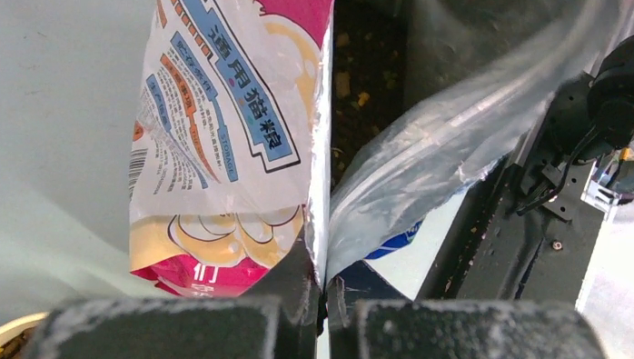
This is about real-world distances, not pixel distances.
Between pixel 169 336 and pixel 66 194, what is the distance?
40.3cm

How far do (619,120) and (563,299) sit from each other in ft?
0.61

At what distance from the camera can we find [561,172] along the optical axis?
42.9 cm

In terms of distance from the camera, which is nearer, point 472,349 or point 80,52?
point 472,349

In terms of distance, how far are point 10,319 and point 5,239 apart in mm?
69

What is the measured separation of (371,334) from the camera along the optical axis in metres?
0.03

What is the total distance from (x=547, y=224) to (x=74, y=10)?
566 mm

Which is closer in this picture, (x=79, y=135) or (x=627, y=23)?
(x=79, y=135)

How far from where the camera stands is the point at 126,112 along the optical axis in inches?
15.81

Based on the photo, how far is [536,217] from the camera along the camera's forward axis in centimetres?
42.1

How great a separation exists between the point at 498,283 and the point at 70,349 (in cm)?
42.8

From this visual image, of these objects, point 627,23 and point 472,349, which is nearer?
point 472,349

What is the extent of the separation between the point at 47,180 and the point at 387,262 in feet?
1.10

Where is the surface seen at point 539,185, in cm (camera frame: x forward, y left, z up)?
(42.3, -24.6, -0.7)

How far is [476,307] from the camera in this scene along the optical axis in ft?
0.11

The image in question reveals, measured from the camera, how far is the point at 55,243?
1.168ft

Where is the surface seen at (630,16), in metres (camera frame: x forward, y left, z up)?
(0.537, -0.448, 0.232)

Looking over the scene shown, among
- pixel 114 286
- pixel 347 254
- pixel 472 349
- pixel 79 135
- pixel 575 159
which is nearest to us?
pixel 472 349

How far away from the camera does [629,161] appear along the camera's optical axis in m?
0.46

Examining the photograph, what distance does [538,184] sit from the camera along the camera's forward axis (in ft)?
1.39

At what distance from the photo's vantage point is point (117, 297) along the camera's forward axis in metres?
0.35

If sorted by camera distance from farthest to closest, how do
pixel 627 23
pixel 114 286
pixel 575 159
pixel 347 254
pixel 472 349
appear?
pixel 627 23 > pixel 575 159 > pixel 114 286 > pixel 347 254 > pixel 472 349

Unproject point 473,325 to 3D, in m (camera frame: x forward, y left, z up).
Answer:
(0.032, -0.013, -0.012)
